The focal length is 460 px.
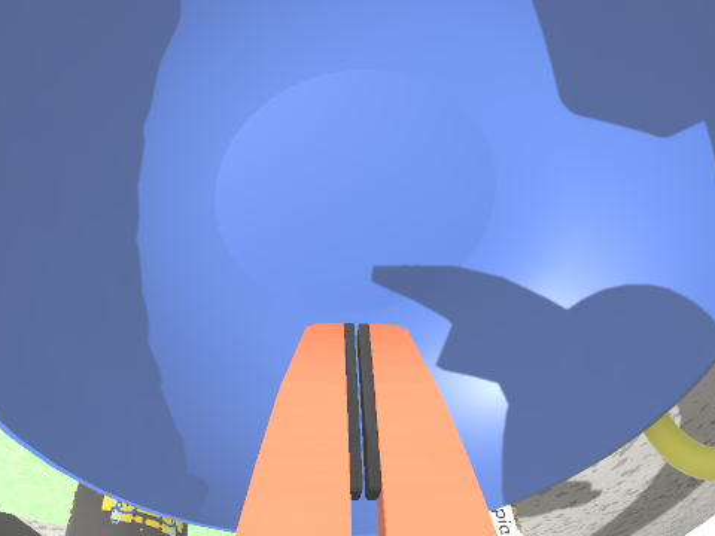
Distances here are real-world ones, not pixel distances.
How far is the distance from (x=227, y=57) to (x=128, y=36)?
22mm

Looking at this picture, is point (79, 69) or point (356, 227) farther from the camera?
point (356, 227)

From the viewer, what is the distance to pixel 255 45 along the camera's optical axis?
85mm

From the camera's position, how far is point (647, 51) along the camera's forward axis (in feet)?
0.239

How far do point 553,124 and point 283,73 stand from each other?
0.064 m

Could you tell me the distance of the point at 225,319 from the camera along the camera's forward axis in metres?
0.131

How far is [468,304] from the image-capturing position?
14.0 cm

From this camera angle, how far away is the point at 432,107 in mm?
101

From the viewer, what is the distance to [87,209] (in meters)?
0.091

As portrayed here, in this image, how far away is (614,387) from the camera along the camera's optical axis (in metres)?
0.120

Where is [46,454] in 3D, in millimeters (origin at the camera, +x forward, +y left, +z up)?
(89, 74, -46)

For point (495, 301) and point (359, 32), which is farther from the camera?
point (495, 301)

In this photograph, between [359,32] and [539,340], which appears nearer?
[359,32]

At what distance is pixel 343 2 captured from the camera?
0.081m

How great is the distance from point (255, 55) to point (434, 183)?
5.3cm

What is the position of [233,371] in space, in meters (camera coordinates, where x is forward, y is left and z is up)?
(0.136, 0.038, -0.032)

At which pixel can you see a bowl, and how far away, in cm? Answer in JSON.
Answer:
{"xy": [329, 185], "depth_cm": 11.1}

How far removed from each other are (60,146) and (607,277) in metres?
0.138
